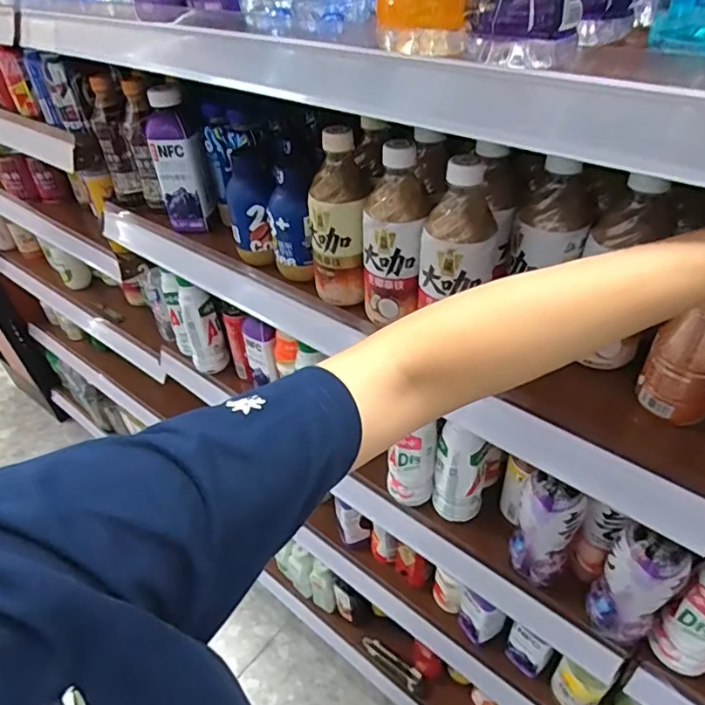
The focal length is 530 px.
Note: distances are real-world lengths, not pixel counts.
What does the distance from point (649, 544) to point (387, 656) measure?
0.926m

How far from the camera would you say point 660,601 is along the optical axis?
524mm

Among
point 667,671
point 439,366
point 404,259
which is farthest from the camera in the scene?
point 667,671

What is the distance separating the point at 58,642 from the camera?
0.174 metres

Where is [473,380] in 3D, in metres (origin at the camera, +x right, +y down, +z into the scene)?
(0.069, 0.016, 0.303)

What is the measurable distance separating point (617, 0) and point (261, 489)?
14.26 inches

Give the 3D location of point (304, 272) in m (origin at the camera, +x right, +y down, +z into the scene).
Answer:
(-0.058, -0.097, 0.642)

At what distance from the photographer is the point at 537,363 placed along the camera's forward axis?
1.005 ft

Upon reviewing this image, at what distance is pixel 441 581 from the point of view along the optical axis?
915mm

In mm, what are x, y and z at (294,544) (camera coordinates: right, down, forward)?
(-139, 460, 1265)

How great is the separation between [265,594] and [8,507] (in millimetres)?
1509

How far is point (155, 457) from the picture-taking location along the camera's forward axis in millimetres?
216

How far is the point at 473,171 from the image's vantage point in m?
0.439

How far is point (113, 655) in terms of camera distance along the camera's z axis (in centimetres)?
19.2

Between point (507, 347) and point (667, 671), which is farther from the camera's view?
point (667, 671)

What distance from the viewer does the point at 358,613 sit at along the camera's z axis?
127.3 centimetres

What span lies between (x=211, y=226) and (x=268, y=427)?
0.621 meters

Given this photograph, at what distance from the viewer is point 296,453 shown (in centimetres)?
24.3

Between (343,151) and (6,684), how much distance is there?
1.578 feet

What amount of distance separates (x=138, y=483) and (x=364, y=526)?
871mm

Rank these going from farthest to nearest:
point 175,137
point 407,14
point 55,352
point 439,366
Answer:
point 55,352 > point 175,137 > point 407,14 > point 439,366

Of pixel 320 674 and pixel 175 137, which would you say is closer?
pixel 175 137

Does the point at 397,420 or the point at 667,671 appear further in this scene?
the point at 667,671
